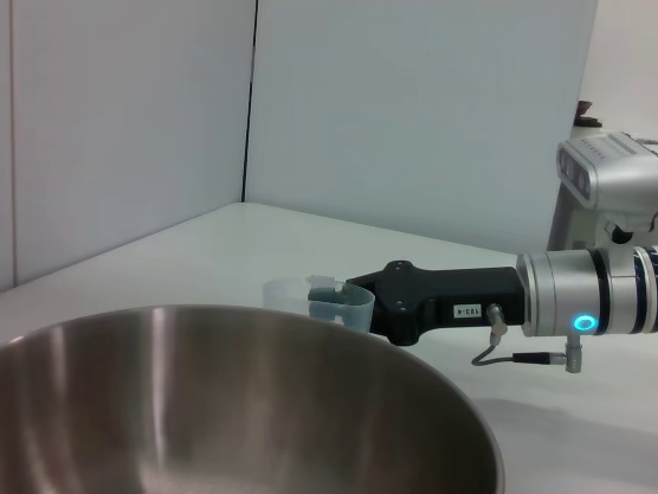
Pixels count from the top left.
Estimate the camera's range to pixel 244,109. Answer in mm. 928 millimeters
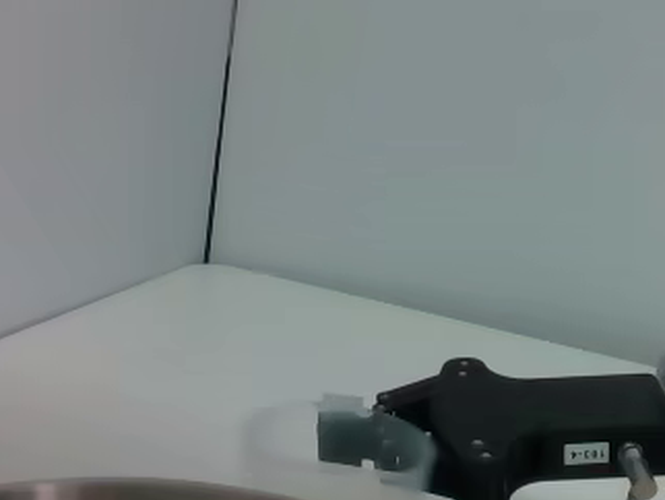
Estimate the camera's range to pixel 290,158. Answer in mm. 948 millimeters
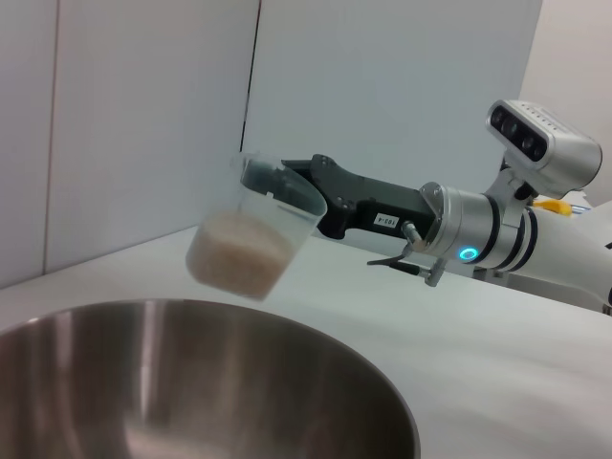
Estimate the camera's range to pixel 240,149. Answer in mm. 959 millimeters
